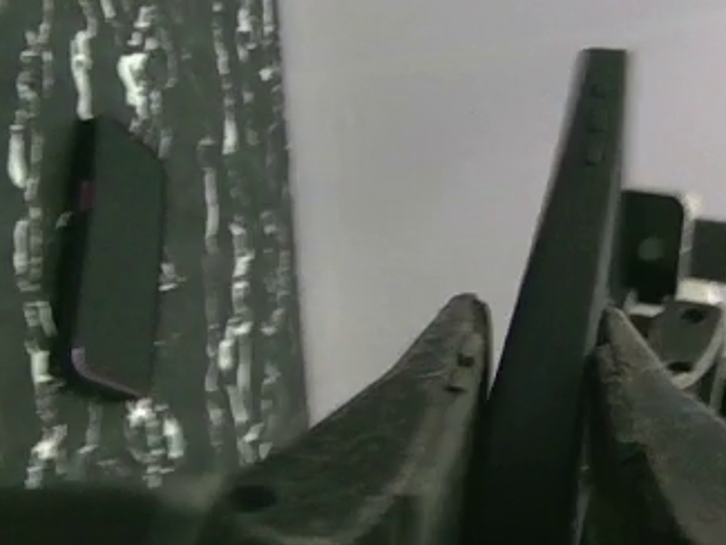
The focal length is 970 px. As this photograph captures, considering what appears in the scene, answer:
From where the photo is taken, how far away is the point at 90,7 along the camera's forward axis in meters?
0.586

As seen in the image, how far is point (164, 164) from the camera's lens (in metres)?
0.648

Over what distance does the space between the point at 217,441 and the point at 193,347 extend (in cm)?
6.6

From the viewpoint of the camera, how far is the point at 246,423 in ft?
2.332

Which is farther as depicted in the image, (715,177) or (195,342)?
(715,177)

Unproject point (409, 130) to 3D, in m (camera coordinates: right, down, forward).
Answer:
(0.044, -0.125, 0.857)

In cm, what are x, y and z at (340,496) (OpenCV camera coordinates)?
(-0.1, 1.8, 8.1)

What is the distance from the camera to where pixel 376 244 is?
85.9cm

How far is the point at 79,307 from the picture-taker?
526 mm

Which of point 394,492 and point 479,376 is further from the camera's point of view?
point 479,376

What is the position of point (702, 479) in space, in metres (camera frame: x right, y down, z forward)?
(0.029, 0.018, 0.079)

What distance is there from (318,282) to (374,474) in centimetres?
77.2

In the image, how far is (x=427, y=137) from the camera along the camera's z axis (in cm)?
85.1

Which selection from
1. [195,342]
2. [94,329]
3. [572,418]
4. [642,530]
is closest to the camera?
[642,530]

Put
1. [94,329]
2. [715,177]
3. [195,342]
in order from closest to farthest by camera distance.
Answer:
1. [94,329]
2. [195,342]
3. [715,177]

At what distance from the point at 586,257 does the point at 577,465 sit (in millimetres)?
38

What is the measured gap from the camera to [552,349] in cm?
12.3

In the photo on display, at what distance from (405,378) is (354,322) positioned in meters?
0.748

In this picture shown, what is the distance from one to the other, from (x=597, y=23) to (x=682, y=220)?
0.531 m

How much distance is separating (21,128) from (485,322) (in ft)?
1.404

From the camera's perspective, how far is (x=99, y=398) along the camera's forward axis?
555 millimetres

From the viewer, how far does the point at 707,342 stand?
27.5 cm

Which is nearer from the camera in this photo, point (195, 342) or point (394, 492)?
point (394, 492)
